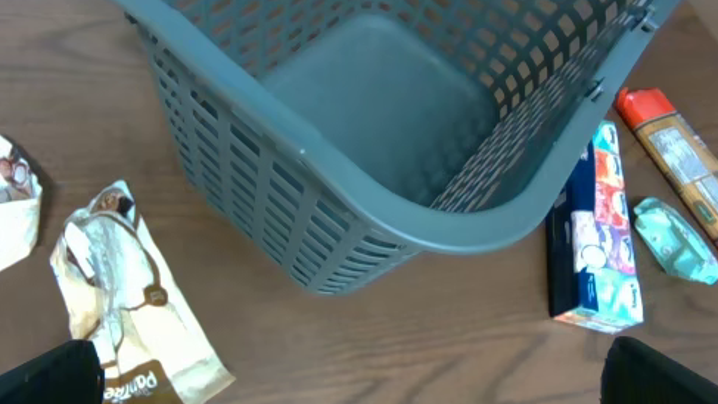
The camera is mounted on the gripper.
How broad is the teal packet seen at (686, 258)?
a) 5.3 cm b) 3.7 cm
a
